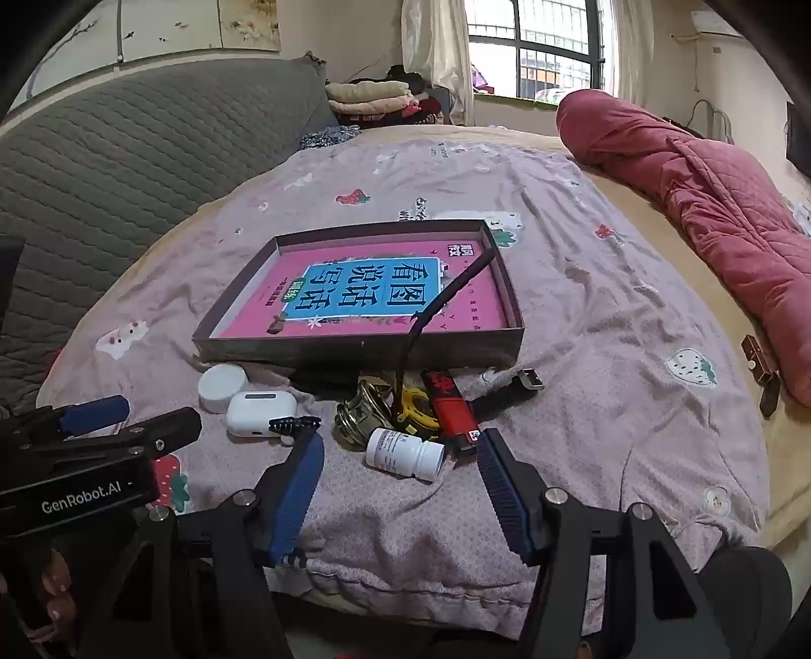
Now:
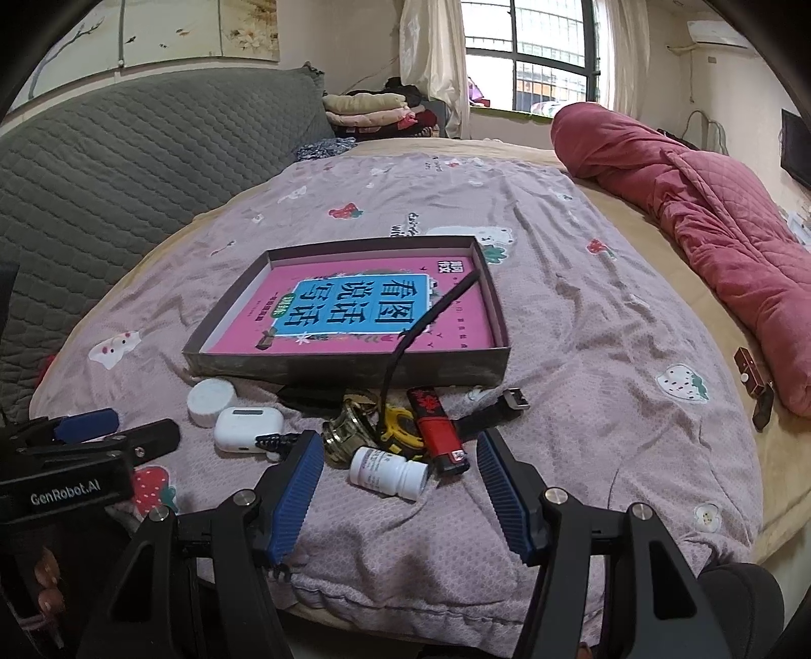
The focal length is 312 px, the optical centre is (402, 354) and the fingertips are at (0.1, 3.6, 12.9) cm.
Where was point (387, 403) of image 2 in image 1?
[403, 383]
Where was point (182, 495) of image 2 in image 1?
[194, 482]
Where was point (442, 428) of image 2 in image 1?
[457, 408]
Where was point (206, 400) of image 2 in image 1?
[217, 385]
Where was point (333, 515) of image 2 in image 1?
[349, 498]
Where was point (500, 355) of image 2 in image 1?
[513, 335]
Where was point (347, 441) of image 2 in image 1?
[363, 423]
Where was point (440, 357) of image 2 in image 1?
[453, 338]
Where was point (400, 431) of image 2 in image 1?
[416, 411]
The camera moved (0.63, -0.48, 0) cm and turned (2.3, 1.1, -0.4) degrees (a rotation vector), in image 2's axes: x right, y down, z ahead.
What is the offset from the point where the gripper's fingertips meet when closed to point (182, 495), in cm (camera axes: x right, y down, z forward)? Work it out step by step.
In image 1: (194, 482)
Lens distortion: too large to triangulate
Depth: about 18.2 cm
Right of the camera: about -17.4 cm
Down from the camera: about 11.1 cm
From the fingertips = (right, down, depth) - fingertips = (-17.4, 11.1, 18.2) - (0.1, 3.6, 12.9) = (-17.5, 7.5, 5.3) cm
Between the fingers? no
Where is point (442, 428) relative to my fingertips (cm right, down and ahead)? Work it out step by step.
In image 1: (457, 408)
Lens distortion: small
Corrected for the turn = (457, 408) rotated by (-2.3, -1.1, 0.4) degrees = (451, 421)
Parallax in x = 451 - 442 = 9 px, too small to triangulate
Depth: about 21.3 cm
Right of the camera = (x - centre x) * depth / focal length = (442 - 402) * 21.3 / 312 = 2.7 cm
Down from the camera = (y - centre y) * depth / focal length = (428 - 354) * 21.3 / 312 = 5.1 cm
From the fingertips = (right, down, depth) - fingertips = (2.7, 5.1, 21.3) - (0.1, 3.6, 12.9) = (2.6, 1.5, 8.4) cm
Between the fingers? no
